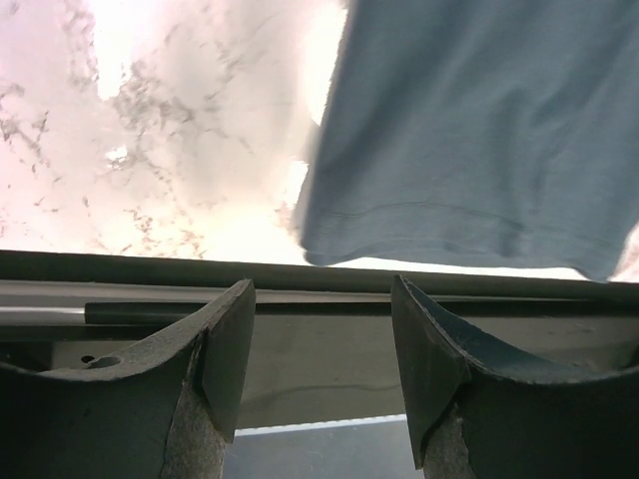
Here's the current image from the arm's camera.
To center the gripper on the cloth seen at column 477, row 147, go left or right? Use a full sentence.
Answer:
With respect to the fingers, the cloth seen at column 477, row 147 is located on the right.
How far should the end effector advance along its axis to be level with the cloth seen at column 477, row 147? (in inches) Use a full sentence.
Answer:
The fingertips would draw level with the cloth seen at column 477, row 147 after a forward move of 3.1 in.
